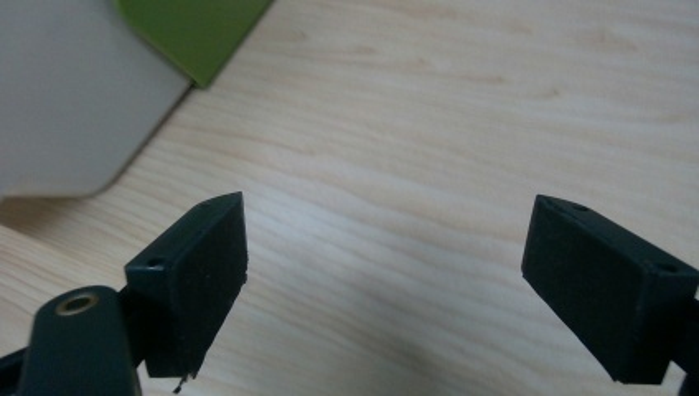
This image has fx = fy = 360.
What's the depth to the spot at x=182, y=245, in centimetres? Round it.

Approximately 7 cm.

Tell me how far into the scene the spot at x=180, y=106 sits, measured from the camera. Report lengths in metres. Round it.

Approximately 0.21 m.

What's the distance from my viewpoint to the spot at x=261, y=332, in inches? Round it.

Approximately 6 in.

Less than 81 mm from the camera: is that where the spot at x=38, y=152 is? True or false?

False.

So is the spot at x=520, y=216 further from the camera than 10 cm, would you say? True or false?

True.

